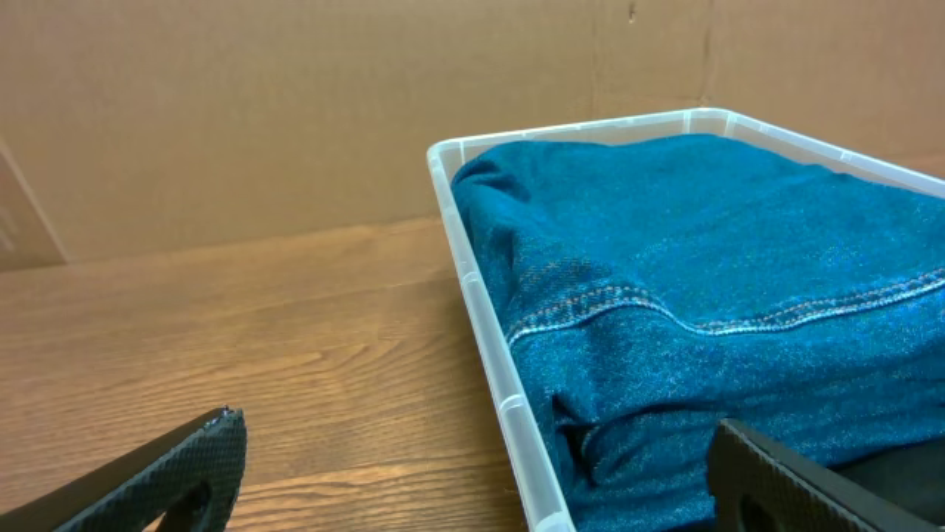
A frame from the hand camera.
Is the denim seen at (709, 296) still farther away than 1.8 inches along the line the tool tip is pointing?
a) No b) Yes
b) Yes
How far left/right must the TCP travel to sit in line with the denim seen at (709, 296)?
a) 4 inches left b) 4 inches right
b) 4 inches right
